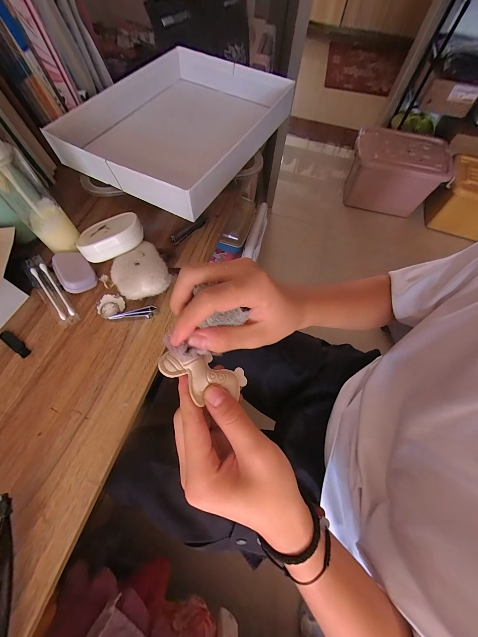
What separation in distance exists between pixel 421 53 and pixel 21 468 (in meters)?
2.479

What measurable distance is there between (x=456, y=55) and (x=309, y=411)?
72.77 inches

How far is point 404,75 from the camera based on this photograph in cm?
157.7

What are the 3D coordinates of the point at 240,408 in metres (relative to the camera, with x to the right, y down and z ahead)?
(0.001, 0.069, 0.187)

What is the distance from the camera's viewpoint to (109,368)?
27.9 cm

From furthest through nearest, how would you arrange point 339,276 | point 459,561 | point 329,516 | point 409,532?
point 339,276, point 329,516, point 409,532, point 459,561

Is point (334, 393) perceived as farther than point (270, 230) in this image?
No

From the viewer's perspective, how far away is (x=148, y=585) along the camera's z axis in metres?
0.543

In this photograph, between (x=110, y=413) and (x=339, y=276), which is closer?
(x=110, y=413)

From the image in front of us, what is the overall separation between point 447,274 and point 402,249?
1481 millimetres

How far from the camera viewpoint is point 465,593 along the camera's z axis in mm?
180

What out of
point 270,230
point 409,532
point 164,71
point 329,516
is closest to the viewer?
point 409,532

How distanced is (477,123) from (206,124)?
162.0cm

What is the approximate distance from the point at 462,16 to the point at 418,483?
76.46 inches

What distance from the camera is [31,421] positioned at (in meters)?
0.256

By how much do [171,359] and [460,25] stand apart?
1971 millimetres

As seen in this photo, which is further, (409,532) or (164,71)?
(164,71)

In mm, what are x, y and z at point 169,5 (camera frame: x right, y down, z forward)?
(-134, -600, 471)

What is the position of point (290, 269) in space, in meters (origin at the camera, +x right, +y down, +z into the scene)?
(0.286, -0.272, 1.377)

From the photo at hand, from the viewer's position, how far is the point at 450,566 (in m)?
0.196

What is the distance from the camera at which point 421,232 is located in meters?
1.442

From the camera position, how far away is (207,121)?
0.526m

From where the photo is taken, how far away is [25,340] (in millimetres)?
290
